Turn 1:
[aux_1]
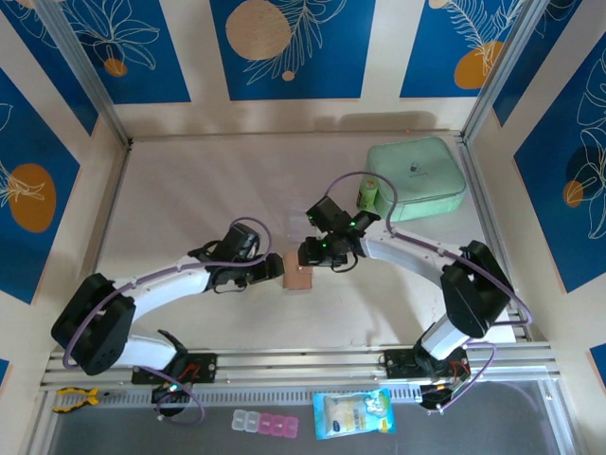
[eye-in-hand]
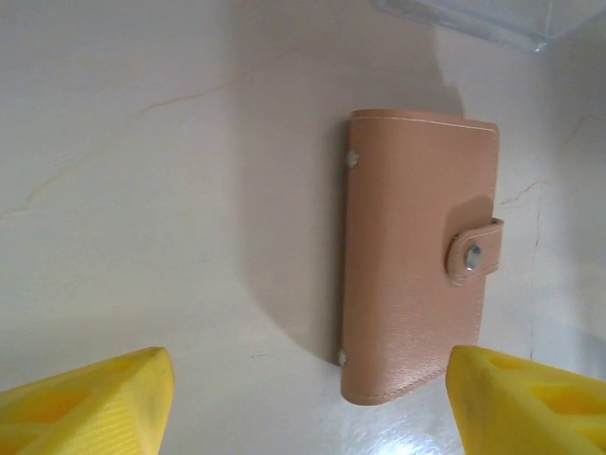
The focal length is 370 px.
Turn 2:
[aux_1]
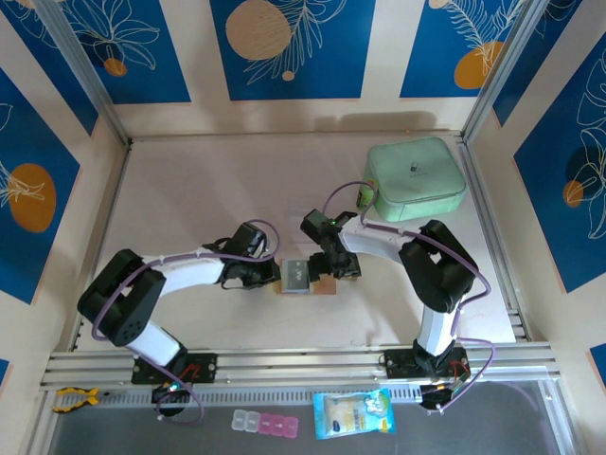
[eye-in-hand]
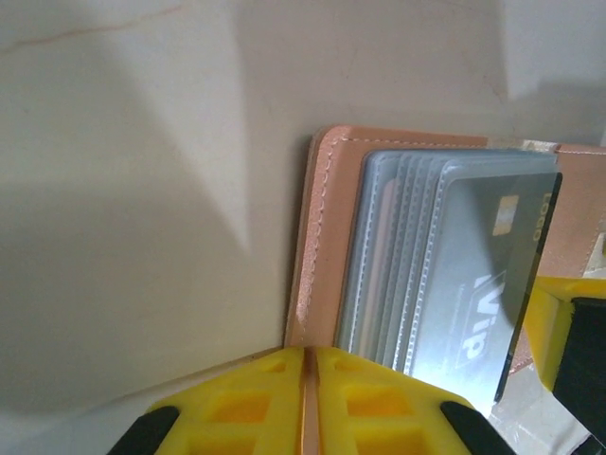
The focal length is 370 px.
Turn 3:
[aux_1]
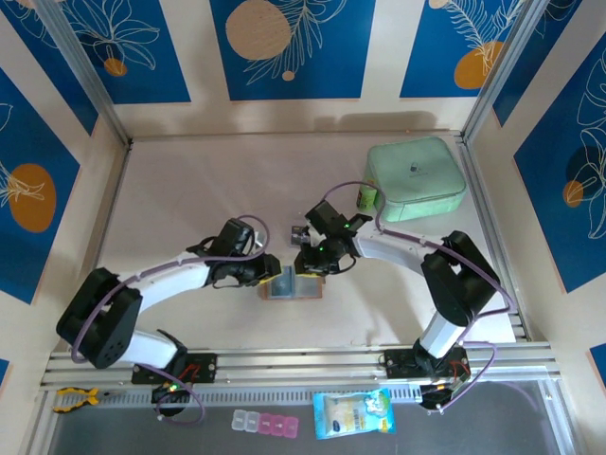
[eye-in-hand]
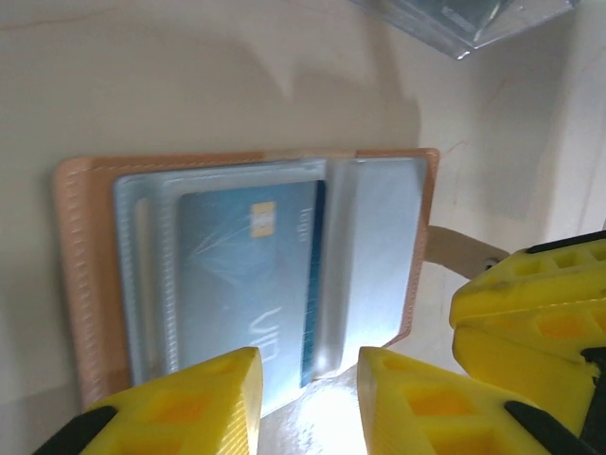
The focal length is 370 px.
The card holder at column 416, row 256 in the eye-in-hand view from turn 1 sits 0.13m from the camera.
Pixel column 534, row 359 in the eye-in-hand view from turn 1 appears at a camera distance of 0.23m.
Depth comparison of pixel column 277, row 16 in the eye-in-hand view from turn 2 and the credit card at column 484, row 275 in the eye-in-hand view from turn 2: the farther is the credit card at column 484, row 275 in the eye-in-hand view from turn 2.
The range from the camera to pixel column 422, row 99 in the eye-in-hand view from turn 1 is 0.15m.
